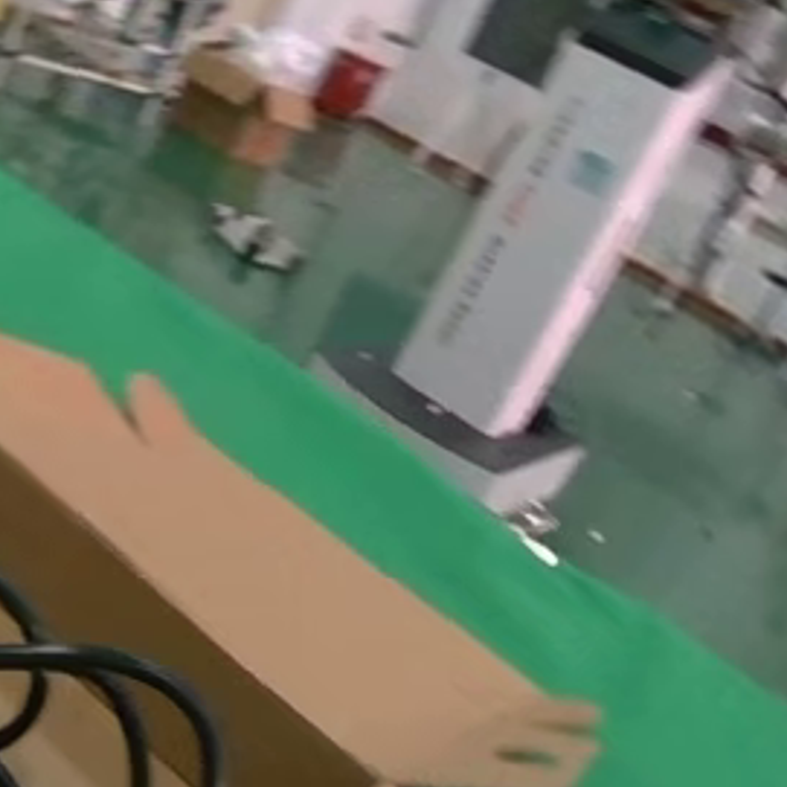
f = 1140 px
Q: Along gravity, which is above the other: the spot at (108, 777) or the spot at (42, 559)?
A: The spot at (42, 559)
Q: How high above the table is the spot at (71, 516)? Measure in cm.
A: 4.6 centimeters
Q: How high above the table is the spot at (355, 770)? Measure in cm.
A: 4.4 centimeters
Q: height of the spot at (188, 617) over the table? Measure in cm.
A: 4.5 centimeters
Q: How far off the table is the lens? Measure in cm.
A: 26.1 centimeters
